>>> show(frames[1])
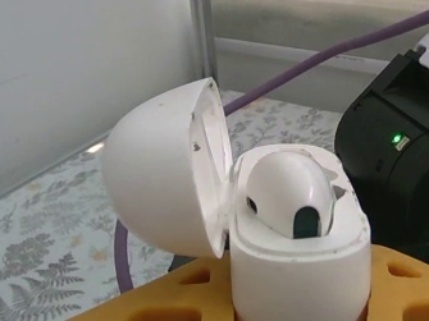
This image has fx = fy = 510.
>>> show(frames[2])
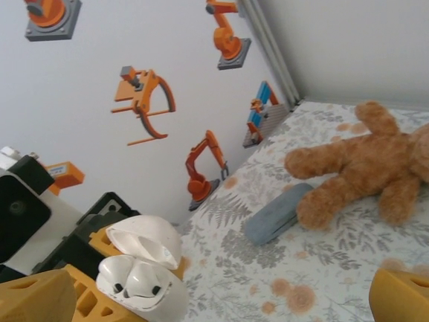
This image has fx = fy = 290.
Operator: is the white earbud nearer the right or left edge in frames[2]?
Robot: left
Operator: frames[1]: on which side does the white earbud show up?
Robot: right
